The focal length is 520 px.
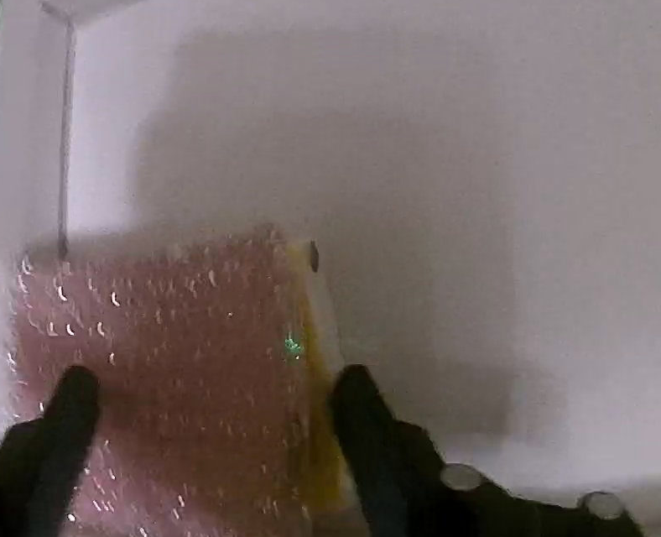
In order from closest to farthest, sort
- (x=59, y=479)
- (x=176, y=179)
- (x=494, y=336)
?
(x=59, y=479) → (x=494, y=336) → (x=176, y=179)

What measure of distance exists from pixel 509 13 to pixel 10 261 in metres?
0.174

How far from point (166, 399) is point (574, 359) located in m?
0.101

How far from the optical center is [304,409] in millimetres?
106

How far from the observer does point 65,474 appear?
0.281 ft

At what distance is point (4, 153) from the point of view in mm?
144

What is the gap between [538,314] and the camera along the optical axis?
124 millimetres

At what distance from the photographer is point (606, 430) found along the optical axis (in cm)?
11.5

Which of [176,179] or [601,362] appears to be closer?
[601,362]

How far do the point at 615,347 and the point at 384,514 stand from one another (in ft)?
0.245

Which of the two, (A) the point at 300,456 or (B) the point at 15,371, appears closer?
(A) the point at 300,456

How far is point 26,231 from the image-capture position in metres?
0.152

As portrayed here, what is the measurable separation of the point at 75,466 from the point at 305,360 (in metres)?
0.053

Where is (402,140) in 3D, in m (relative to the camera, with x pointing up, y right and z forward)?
(0.034, 0.020, 0.138)

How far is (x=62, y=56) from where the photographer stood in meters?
0.170

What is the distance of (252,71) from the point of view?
0.151 m

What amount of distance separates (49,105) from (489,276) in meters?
0.161

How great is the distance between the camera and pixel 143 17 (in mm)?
164

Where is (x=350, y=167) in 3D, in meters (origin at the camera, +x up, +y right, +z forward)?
(0.028, 0.006, 0.141)

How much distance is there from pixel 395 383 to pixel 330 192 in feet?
0.178

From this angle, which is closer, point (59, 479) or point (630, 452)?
point (59, 479)

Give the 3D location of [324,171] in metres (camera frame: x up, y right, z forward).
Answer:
(0.027, -0.001, 0.143)

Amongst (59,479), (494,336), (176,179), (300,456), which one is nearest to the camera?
(59,479)
